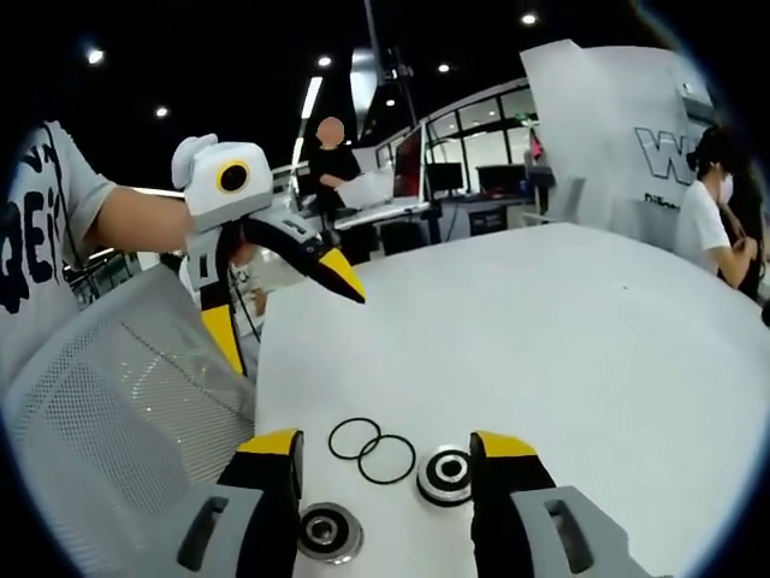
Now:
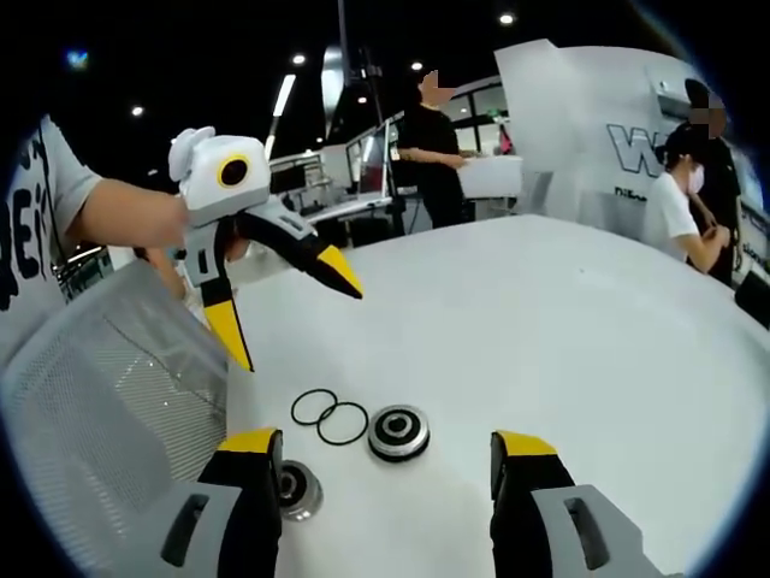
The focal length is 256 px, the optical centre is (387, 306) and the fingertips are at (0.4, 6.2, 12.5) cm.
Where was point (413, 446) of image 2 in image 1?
[466, 492]
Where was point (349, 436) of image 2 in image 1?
[394, 475]
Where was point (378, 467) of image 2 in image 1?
[427, 512]
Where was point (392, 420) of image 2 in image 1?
[446, 463]
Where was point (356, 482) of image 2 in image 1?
[401, 526]
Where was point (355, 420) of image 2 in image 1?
[401, 457]
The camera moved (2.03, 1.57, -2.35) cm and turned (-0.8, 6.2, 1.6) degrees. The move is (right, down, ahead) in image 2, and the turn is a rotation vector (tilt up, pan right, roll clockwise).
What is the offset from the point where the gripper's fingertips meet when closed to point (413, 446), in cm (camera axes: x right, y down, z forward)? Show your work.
Same point in image 1: (466, 492)
Lens distortion: too large to triangulate
Estimated depth ≈ 14.3 cm
Right of the camera ≈ 1.6 cm
Down from the camera ≈ 8.9 cm
Offset = (right, down, depth) - fingertips = (1.6, 8.9, 14.3) - (0.4, 6.2, 12.5) = (1.2, 2.7, 1.8) cm
Between the fingers? no
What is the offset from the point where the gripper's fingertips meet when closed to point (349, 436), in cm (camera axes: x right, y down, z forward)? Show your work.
Same point in image 1: (394, 475)
Lens distortion: too large to triangulate
Estimated depth ≈ 17.1 cm
Right of the camera ≈ -2.8 cm
Down from the camera ≈ 9.7 cm
Offset = (right, down, depth) - fingertips = (-2.8, 9.7, 17.1) - (0.4, 6.2, 12.5) = (-3.2, 3.5, 4.6) cm
Between the fingers? no
